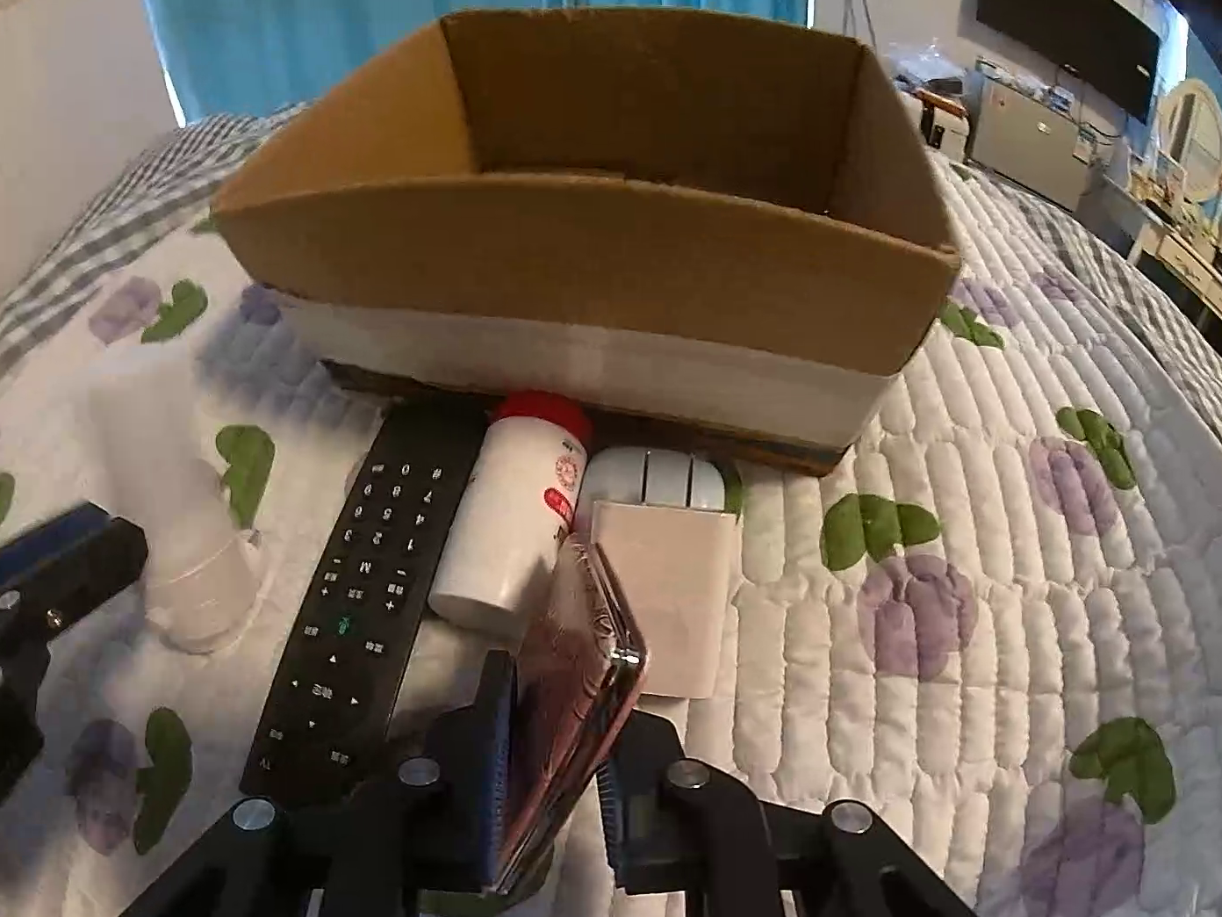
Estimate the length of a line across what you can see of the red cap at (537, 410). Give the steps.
Real size ~ 3.0 cm
Opposite edges: (504, 400), (590, 428)
Apparent size = sqrt((590 - 504)**2 + (428 - 400)**2) = 90 px
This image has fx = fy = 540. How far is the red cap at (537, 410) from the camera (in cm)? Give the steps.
Distance = focal length * real size / apparent size = 540 * 3.0 / 90 = 18.0 cm
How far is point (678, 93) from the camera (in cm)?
20.2
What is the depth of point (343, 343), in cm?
18.0
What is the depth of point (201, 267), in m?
0.22
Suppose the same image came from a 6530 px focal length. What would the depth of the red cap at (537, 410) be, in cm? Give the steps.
Distance = focal length * real size / apparent size = 6530 * 3.0 / 90 = 217.7 cm
